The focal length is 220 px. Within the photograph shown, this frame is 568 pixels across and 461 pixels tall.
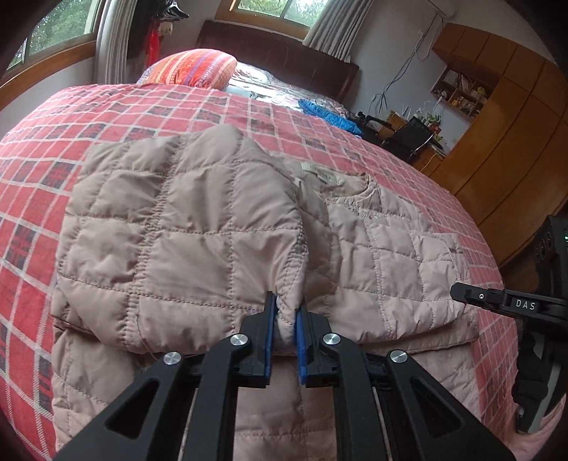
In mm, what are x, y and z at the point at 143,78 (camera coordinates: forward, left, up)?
(767, 762, 913)

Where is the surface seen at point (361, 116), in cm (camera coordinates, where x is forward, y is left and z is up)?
(209.7, -90.2, 146.0)

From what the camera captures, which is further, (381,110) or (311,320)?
(381,110)

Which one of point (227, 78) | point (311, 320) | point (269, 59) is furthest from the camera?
point (269, 59)

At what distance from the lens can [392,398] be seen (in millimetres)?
51

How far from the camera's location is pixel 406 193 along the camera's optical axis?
40.0cm

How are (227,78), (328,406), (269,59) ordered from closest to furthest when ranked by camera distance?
(328,406), (227,78), (269,59)

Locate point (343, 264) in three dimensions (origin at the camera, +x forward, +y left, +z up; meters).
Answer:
(0.162, -0.046, -0.016)

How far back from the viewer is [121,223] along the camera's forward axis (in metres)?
0.118

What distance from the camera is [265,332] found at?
0.275ft

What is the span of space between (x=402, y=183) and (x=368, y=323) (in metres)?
0.400

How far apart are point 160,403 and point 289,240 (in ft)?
0.338

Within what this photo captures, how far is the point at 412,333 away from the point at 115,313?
0.723 ft

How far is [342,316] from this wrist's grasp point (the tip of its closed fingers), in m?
0.043

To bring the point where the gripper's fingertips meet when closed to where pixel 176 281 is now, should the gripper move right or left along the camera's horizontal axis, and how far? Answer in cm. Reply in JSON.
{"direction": "left", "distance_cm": 5.9}

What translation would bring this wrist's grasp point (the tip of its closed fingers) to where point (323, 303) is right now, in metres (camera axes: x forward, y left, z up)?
(0.008, -0.027, -0.004)

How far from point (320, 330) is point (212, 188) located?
0.375ft

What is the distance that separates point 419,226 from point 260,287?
0.298 meters

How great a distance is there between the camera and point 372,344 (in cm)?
15.0

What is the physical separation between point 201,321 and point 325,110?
5.362 ft

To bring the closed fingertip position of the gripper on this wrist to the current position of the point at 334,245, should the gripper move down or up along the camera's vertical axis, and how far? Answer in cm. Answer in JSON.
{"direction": "up", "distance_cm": 3.3}

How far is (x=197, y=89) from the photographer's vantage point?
391mm

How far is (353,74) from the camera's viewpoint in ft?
5.868

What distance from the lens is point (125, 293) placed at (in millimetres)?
99

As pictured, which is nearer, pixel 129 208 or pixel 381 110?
pixel 129 208

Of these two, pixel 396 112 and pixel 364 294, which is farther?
pixel 396 112

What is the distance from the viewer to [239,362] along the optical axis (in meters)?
0.068
